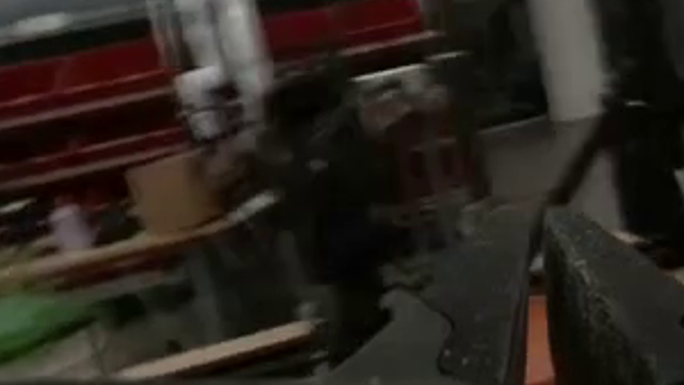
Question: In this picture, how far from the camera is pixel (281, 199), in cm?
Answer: 62.0 centimeters.

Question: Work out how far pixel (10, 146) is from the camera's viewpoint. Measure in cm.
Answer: 365.0 centimeters.

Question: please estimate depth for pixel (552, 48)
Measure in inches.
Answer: 178.7 inches.

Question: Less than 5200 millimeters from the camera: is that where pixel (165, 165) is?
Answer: Yes.

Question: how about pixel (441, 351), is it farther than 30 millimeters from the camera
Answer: Yes.

